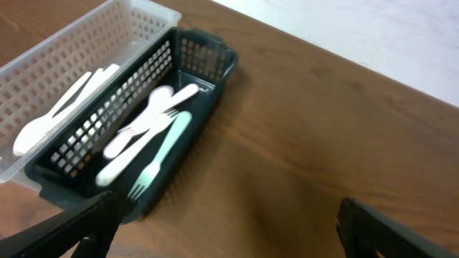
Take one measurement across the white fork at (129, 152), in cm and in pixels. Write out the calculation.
Real size ≈ 15.5 cm
Opposite edges: (97, 185), (172, 110)
Apparent size = √((172 - 97)² + (185 - 110)²) = 106 px
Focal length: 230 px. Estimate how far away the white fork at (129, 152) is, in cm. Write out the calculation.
Distance = focal length · real size / apparent size = 230 · 15.5 / 106 = 33.6 cm
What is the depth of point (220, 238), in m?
0.302
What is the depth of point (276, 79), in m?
0.478
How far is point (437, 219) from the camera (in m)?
0.361
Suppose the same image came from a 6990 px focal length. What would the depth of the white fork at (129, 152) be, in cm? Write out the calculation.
Distance = focal length · real size / apparent size = 6990 · 15.5 / 106 = 1022.1 cm
